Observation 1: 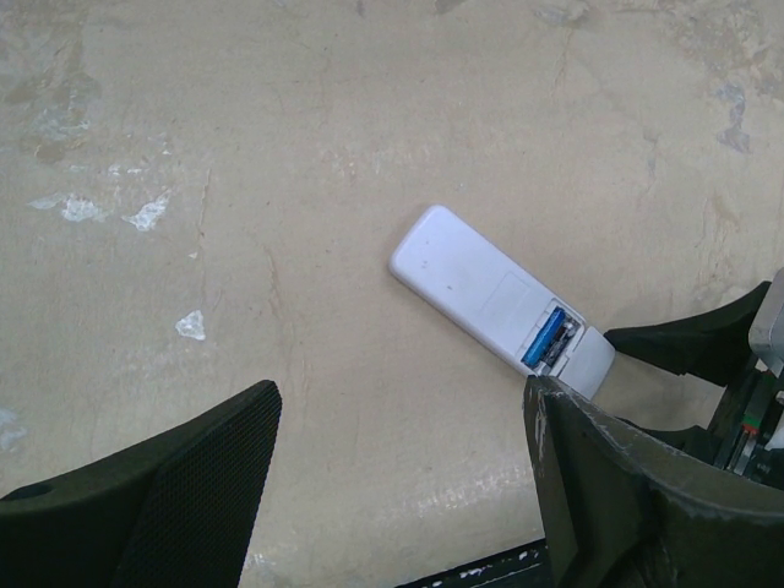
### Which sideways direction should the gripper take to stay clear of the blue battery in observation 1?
Left.

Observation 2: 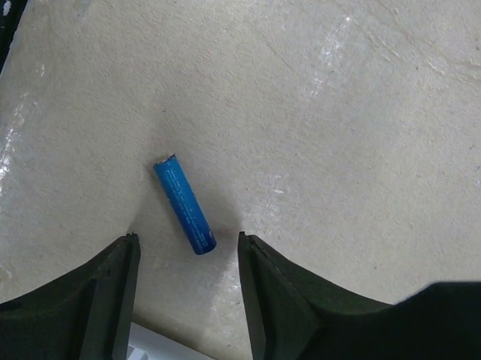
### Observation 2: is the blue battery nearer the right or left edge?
Left.

